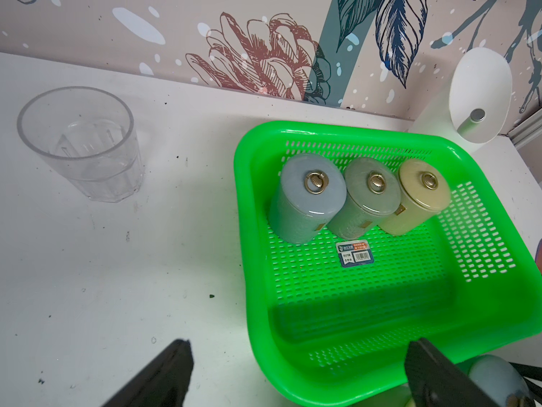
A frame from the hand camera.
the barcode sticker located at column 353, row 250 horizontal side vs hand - right
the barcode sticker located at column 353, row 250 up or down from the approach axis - down
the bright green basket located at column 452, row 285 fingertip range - 37.4 centimetres
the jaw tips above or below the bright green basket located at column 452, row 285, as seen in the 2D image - below
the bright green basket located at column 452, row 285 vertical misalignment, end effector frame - down 18.0 centimetres
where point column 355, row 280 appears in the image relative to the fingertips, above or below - above
